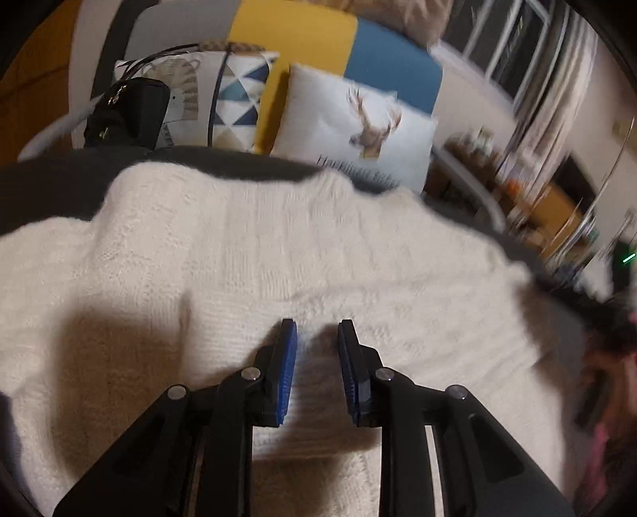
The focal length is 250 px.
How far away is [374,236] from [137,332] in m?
0.179

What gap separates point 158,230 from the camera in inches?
4.90

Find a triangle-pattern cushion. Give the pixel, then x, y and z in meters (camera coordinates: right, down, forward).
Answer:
(239, 103), at (-0.187, -0.413, 0.509)

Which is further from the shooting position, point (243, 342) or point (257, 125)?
point (257, 125)

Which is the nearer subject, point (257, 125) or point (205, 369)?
point (205, 369)

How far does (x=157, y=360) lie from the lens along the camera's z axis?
9.8cm

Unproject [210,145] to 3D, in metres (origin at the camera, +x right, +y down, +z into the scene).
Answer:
(-0.271, -0.317, 0.554)

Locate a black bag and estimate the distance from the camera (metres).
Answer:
(127,111), 0.360 metres

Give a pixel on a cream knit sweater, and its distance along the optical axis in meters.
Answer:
(319, 247), 0.168 meters

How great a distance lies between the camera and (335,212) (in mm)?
196

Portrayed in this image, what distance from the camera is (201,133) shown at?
524mm

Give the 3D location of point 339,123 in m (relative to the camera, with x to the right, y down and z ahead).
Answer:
(0.071, -0.381, 0.577)

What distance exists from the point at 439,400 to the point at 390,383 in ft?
0.061

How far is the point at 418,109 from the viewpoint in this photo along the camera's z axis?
0.696m

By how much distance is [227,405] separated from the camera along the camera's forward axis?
0.063m

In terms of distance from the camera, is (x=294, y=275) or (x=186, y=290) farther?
(x=294, y=275)

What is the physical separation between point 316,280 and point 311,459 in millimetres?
102

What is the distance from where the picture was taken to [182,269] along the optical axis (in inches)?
5.04

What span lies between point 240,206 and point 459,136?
1370mm

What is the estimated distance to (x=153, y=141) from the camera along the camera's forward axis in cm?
44.3
